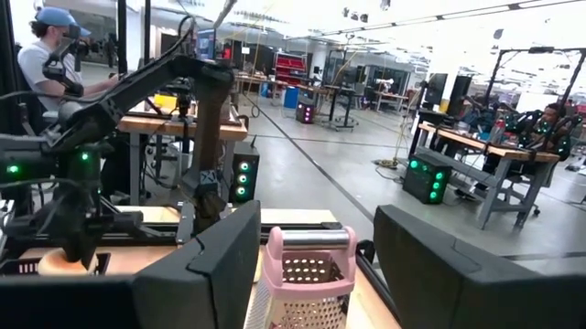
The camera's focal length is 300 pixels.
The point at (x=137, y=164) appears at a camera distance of 1.9 metres.
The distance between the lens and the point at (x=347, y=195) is 3.4 metres.
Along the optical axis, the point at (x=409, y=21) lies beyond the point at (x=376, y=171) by 0.7 metres.
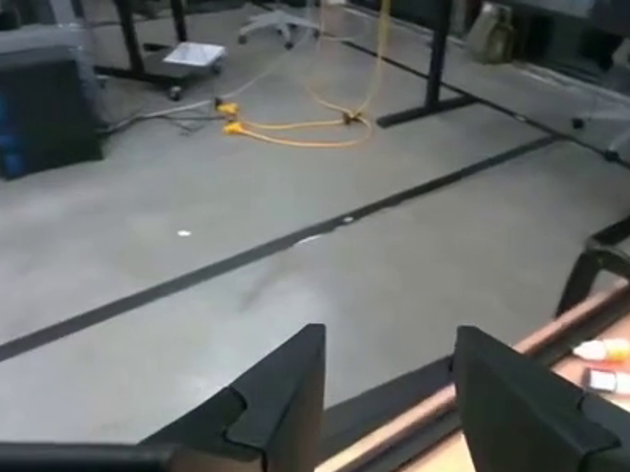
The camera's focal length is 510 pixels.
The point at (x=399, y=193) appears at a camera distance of 2.3 metres.
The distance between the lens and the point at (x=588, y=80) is 3.2 metres.
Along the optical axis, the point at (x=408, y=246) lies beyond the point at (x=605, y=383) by 1.5 metres.
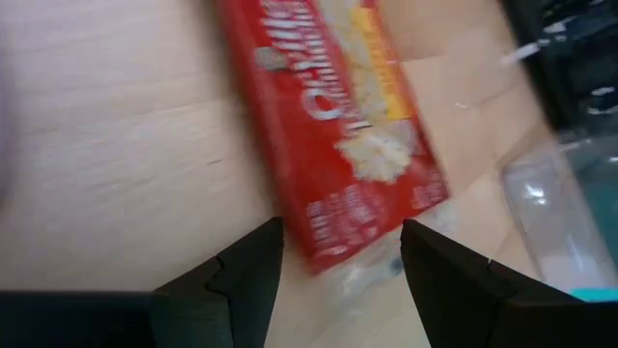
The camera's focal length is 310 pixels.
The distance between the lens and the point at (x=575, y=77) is 0.3 metres.
